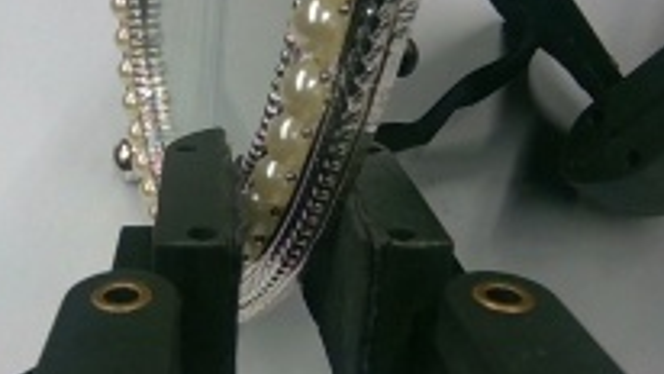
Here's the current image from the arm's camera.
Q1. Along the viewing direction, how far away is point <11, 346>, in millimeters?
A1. Roughly 160 mm.

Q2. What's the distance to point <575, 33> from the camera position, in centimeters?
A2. Roughly 14.9 cm.

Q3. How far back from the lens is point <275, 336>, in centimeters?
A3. Roughly 15.6 cm.

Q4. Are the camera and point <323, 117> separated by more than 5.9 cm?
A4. Yes.

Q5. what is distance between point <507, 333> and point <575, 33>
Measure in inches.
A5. Roughly 3.6 in.

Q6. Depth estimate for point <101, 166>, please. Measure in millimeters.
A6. Roughly 196 mm.

